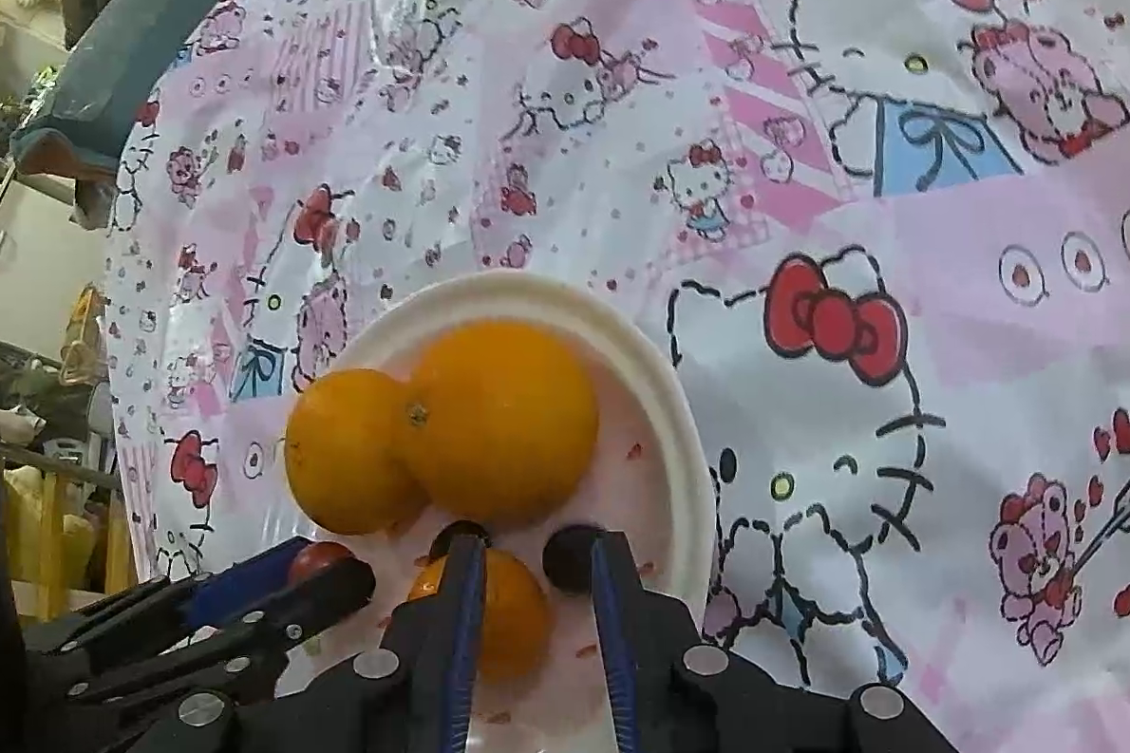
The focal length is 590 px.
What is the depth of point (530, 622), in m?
0.164
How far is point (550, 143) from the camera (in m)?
0.225
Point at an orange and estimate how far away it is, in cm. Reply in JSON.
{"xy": [502, 418], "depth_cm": 16.3}
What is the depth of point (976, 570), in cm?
11.1
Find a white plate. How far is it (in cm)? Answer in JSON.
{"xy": [539, 735], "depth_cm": 16.5}
